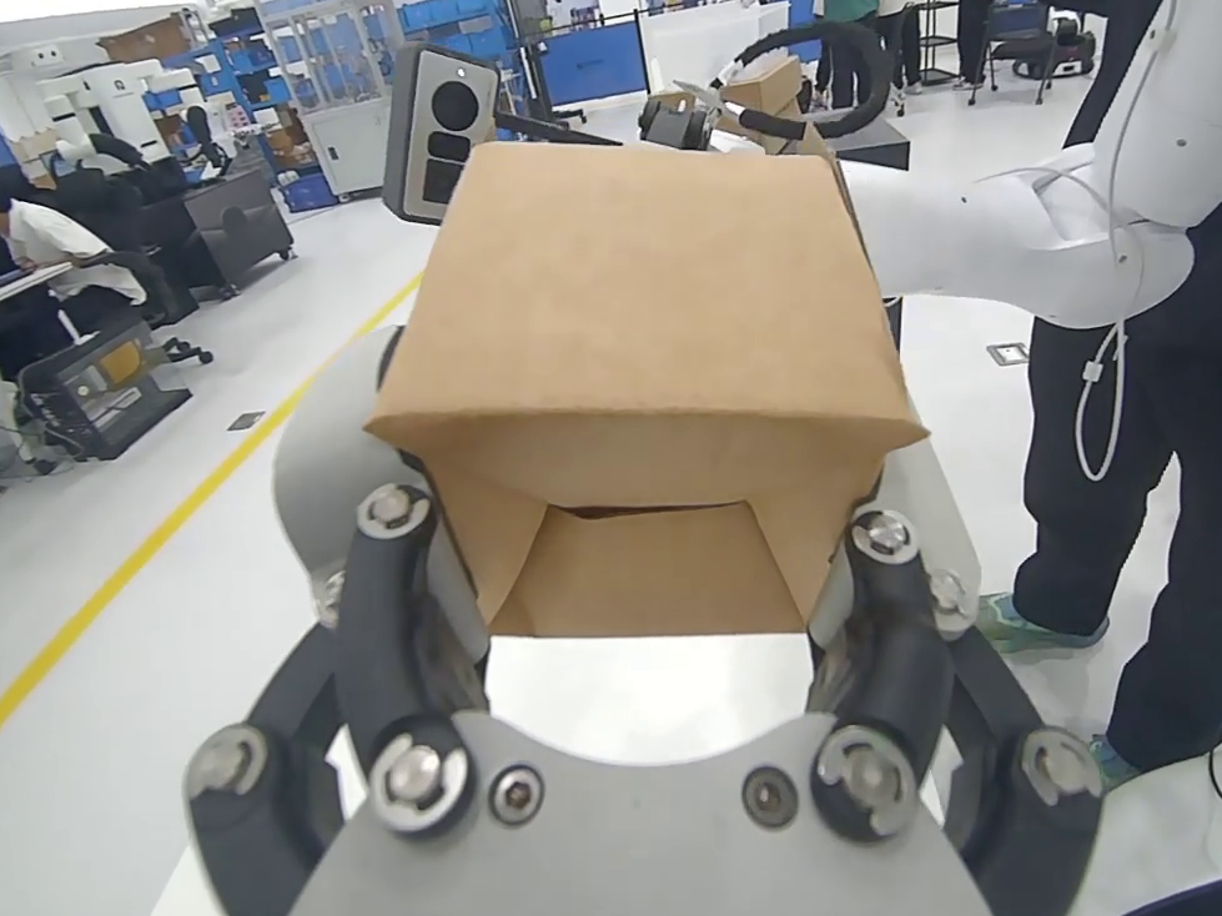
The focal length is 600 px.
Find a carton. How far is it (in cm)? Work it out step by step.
Location: (645, 377)
Opposite edges: (382, 384), (907, 402)
Apparent size = sqrt((907 - 382)^2 + (402 - 384)^2) = 525 px
Real size ≈ 7.6 cm
Distance = focal length * real size / apparent size = 600 * 7.6 / 525 = 8.7 cm
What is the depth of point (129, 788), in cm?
117.5
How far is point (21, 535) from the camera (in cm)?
204.2
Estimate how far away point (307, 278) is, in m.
4.03
